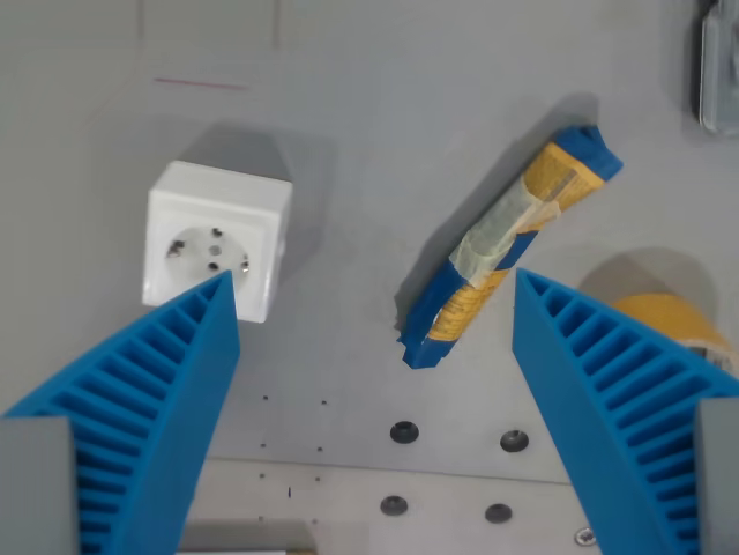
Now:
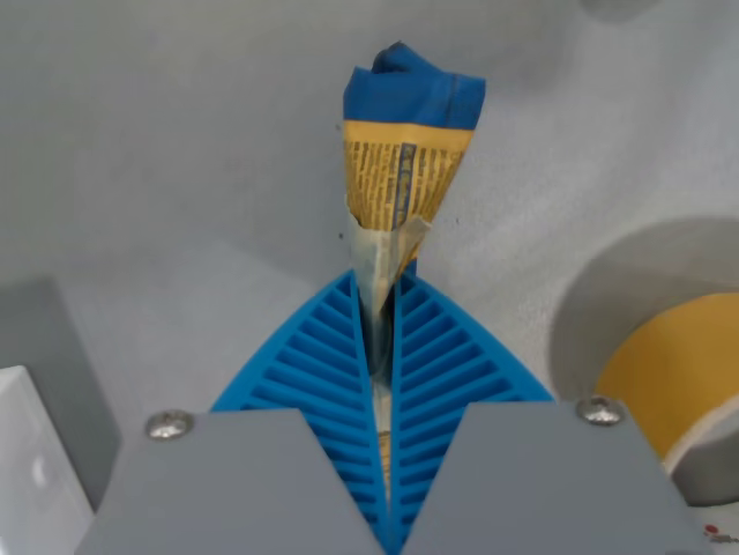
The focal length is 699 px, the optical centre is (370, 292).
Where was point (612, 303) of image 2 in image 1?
[606, 283]
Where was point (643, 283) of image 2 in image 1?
[626, 279]
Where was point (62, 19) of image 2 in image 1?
[421, 20]
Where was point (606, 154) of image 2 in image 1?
[642, 207]
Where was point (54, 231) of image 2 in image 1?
[348, 123]
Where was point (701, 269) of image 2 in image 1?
[656, 283]
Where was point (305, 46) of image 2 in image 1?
[531, 90]
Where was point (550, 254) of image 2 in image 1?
[590, 245]
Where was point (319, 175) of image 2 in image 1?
[501, 155]
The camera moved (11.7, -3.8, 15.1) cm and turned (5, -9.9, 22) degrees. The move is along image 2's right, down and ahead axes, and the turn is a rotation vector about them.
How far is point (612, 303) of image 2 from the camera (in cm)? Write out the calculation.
Match in image 1: (606, 283)
Lens distortion: small
With the camera's turn undone = (606, 283) rotated by (-5, 9.9, -22) degrees = (736, 226)
Shift in x = 736 - 612 = 124 px
Pixels from centre = 736 - 370 = 366 px
Depth = (focal length * move right - pixels from centre * move ahead) / shift = (699 * 11.7 - 366 * 15.1) / 124 = (8178.3 - 5526.6) / 124 = 2651.7 / 124 = 21.4 cm
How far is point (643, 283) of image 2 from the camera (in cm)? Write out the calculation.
Match in image 1: (626, 279)
Lens distortion: small
With the camera's turn undone = (626, 279) rotated by (-5, 9.9, -22) degrees = (755, 213)
Shift in x = 755 - 643 = 112 px
Pixels from centre = 755 - 370 = 385 px
Depth = (focal length * move right - pixels from centre * move ahead) / shift = (699 * 11.7 - 385 * 15.1) / 112 = (8178.3 - 5813.5) / 112 = 2364.8 / 112 = 21.1 cm
